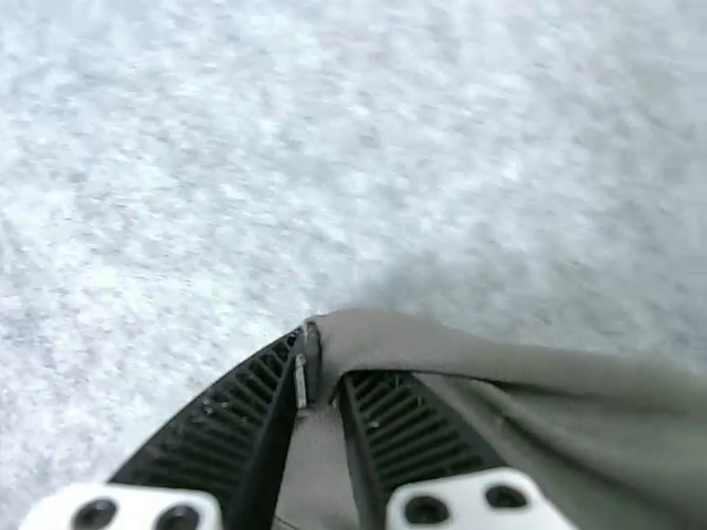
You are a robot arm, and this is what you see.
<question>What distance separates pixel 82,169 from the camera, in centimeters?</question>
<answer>Approximately 16.2 cm.</answer>
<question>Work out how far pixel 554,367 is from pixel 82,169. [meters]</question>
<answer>Best guess: 0.151 m.</answer>
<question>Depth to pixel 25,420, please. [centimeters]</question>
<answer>Close to 17.2 cm.</answer>
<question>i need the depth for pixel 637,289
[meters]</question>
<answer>It's roughly 0.156 m from the lens.</answer>
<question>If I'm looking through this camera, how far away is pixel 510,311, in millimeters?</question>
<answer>Close to 158 mm.</answer>
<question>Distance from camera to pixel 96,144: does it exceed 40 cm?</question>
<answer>no</answer>
